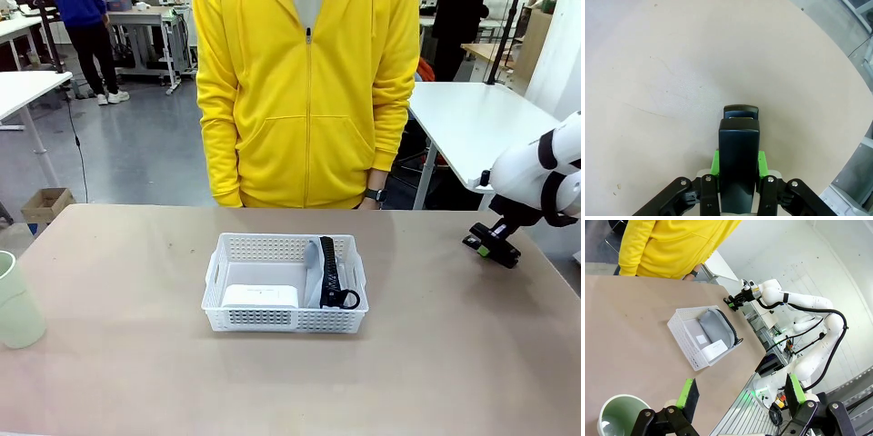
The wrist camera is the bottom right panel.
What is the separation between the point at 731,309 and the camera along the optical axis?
106.1cm

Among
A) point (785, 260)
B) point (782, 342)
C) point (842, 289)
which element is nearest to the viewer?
point (782, 342)

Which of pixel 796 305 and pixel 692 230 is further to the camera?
pixel 796 305

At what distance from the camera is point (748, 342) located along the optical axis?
38.50 inches

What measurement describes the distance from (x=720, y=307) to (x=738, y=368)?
1.271 ft

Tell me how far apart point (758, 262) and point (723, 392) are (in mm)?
3359

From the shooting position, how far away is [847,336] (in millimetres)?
2775

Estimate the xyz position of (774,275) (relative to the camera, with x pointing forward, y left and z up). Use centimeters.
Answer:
(328.9, -96.8, 119.6)

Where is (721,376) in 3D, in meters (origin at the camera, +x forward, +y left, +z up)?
(0.622, 0.030, -0.180)

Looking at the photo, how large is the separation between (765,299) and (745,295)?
147 mm

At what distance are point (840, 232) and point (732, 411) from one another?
3.527 metres

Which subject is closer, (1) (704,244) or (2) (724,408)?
(2) (724,408)

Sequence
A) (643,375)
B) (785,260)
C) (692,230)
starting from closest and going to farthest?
(643,375), (692,230), (785,260)

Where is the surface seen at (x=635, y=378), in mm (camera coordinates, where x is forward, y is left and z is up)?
(349, 236, -121)

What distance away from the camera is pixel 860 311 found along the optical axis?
2.553m

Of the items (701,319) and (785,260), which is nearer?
(701,319)

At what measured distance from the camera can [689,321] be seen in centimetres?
64.8

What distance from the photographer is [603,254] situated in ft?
4.684

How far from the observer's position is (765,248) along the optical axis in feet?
10.616

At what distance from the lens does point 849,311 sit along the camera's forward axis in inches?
105.56

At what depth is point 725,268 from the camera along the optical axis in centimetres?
158.0

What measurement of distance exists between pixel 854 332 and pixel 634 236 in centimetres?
373.7

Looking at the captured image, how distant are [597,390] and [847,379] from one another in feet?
13.549
